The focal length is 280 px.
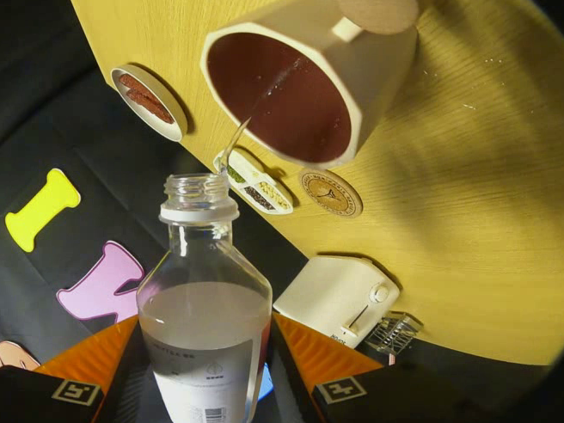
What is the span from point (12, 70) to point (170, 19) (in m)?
0.77

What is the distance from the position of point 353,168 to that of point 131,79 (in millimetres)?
444

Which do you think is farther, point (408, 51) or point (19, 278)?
point (19, 278)

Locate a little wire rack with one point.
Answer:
[393, 331]

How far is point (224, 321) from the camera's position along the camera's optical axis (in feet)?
0.33

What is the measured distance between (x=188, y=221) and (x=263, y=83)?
108mm

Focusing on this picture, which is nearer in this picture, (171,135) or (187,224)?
(187,224)

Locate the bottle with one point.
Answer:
(204, 329)

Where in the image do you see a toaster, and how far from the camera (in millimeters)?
(339, 297), 416 millimeters

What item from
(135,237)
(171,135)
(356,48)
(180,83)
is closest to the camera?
(356,48)

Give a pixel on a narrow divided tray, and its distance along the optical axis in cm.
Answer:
(256, 185), 47.8 cm

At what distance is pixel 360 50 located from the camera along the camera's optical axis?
89mm

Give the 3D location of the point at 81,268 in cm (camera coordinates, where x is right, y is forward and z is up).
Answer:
(-55.1, 63.1, -19.6)

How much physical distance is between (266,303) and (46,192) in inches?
34.50

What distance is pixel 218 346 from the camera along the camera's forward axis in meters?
0.10

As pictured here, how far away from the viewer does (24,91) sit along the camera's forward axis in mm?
560

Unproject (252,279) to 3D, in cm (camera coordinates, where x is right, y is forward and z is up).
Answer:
(-1.2, 11.8, -3.4)

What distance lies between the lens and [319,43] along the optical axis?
0.262 ft

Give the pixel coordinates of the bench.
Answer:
[512, 166]

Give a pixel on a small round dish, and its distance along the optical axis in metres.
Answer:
(150, 103), 0.501 metres

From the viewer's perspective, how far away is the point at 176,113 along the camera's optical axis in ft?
1.47

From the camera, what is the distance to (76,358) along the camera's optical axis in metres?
0.08

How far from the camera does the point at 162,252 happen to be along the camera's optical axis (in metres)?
0.70
